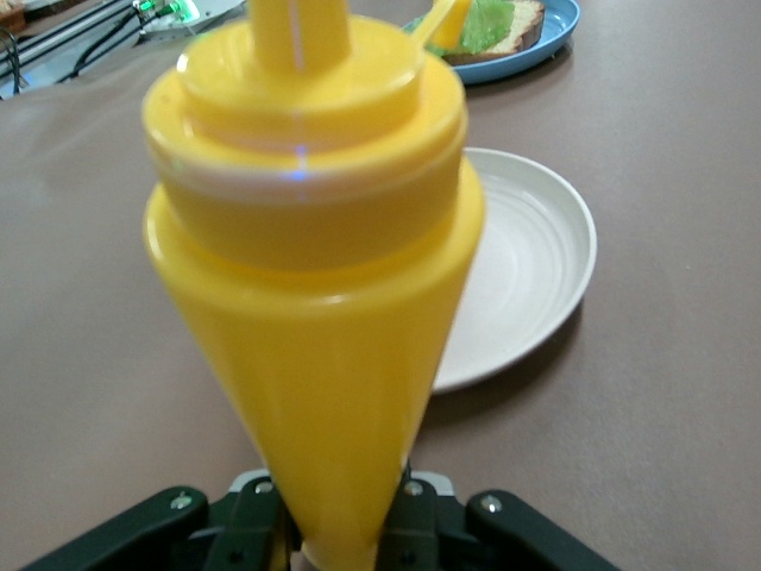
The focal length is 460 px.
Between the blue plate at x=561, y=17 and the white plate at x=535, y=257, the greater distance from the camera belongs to the blue plate.
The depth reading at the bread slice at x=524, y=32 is 44.8 cm.
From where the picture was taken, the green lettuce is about 45.5 cm away.
